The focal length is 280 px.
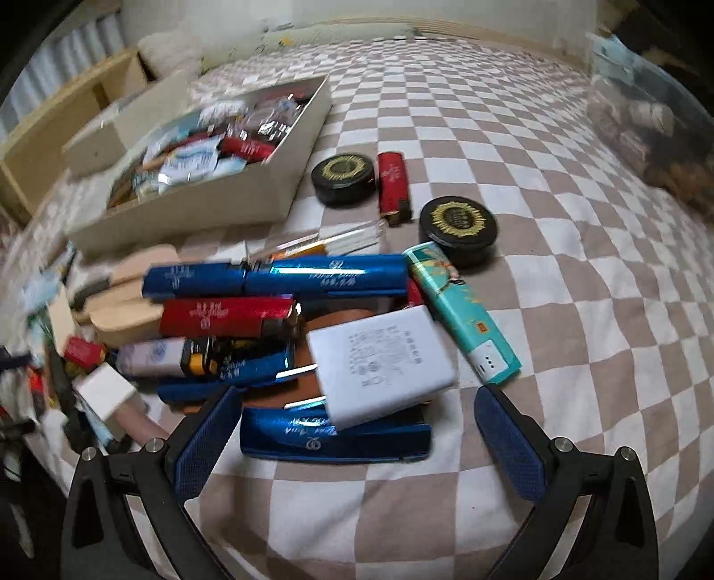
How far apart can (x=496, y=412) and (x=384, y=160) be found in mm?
192

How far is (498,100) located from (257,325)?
1.534ft

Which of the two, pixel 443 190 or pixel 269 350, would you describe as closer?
pixel 269 350

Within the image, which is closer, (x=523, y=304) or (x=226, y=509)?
(x=226, y=509)

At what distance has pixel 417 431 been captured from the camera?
0.10 m

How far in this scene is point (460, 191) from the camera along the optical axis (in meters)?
0.18

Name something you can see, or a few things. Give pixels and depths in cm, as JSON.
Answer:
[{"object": "white charger", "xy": [379, 359], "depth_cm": 9.3}, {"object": "blue lighter", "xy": [334, 439], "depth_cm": 9.9}, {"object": "red lighter", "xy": [392, 185], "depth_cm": 18.0}, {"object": "teal lighter", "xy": [464, 312], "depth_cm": 12.1}]

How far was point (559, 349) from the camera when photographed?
0.11 metres

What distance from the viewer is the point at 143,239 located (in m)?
0.20

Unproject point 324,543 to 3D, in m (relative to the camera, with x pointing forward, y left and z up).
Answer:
(0.080, 0.014, -0.095)

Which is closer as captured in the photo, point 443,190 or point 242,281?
point 242,281

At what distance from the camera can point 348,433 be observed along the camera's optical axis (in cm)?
9.9

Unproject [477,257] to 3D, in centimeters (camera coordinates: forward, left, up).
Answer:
(14.2, -6.6, 2.8)

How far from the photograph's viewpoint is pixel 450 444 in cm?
9.9

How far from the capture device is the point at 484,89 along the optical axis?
0.33m

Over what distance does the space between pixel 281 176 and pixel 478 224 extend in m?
0.13

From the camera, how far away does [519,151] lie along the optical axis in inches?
8.54

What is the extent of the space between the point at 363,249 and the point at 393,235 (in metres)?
0.03
